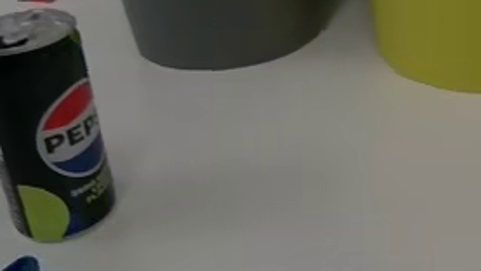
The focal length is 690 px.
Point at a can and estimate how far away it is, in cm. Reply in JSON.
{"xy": [33, 92], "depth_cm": 29.9}
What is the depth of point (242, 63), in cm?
50.4
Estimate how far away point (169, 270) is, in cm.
31.0
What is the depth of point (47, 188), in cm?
31.9
